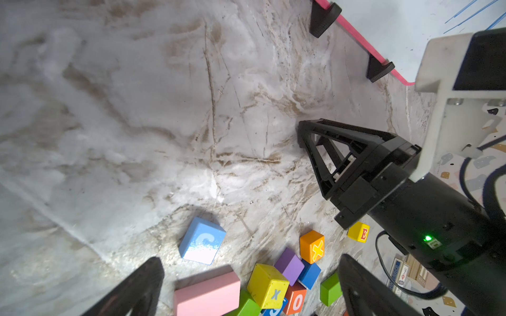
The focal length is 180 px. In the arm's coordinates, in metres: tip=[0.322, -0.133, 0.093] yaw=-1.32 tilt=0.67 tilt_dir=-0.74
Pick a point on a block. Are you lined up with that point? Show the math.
Block: at (201, 244)
Where the gripper would land, going straight down: (200, 211)
Gap right in the picture: about -0.004 m
Gap up in the picture: about -0.021 m
Picture right, in the arm's axes = (cos(yaw), sin(yaw)) = (cos(-1.32), sin(-1.32)) = (0.248, -0.969)
Picture up, in the arm's axes = (-sin(yaw), cos(yaw)) = (0.969, 0.248)
Move = gap right * picture right + gap up * picture up = -0.004 * (0.248, -0.969) + (-0.021) * (0.969, 0.248) = (-0.021, -0.001) m
Goal = tip + move = (0.322, -0.133) + (-0.021, -0.001) = (0.301, -0.134) m
Distance to move = sqrt((-0.021)^2 + (-0.001)^2) = 0.021 m
Lined up (within 0.02 m)? 0.021 >= 0.02, so no
